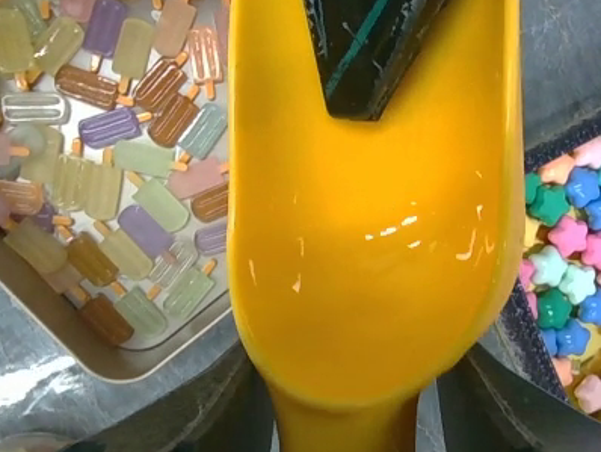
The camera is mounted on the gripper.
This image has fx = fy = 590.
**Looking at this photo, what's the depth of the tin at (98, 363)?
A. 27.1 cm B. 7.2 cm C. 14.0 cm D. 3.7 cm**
A.

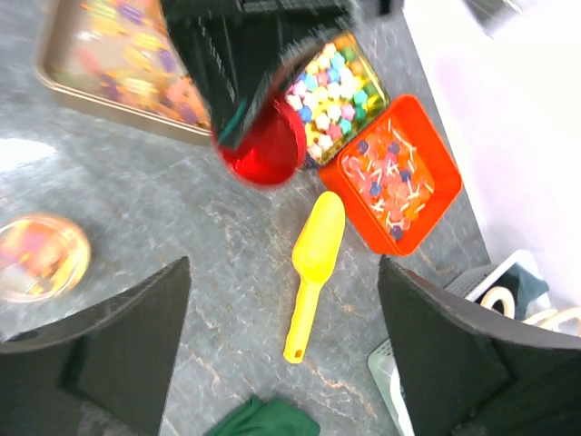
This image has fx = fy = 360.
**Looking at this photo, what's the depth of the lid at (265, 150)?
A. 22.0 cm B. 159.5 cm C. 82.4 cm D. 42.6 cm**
A.

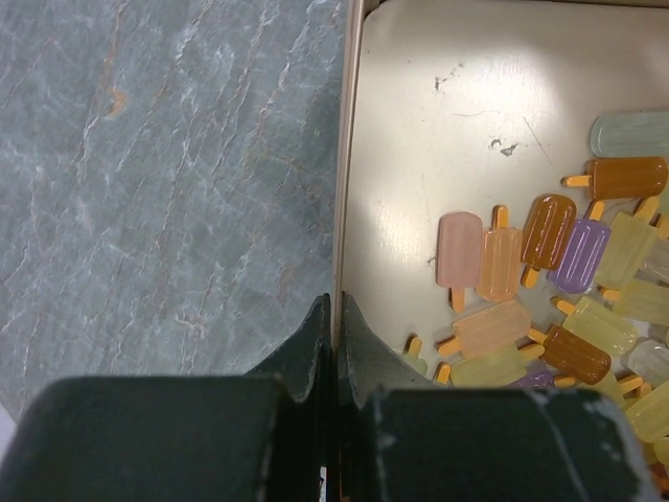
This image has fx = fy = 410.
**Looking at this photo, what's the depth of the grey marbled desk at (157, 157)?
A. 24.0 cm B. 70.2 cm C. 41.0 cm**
A.

